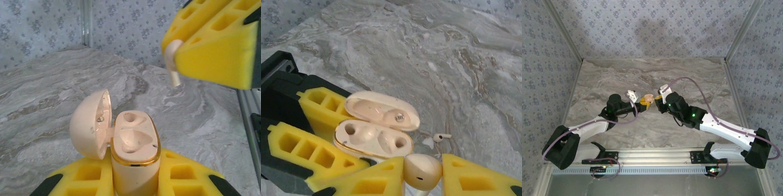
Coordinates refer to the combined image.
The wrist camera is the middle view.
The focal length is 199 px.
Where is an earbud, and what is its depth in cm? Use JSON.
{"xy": [422, 170], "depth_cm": 8.1}
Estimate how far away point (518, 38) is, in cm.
48.6
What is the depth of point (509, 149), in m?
0.324
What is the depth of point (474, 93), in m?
0.396
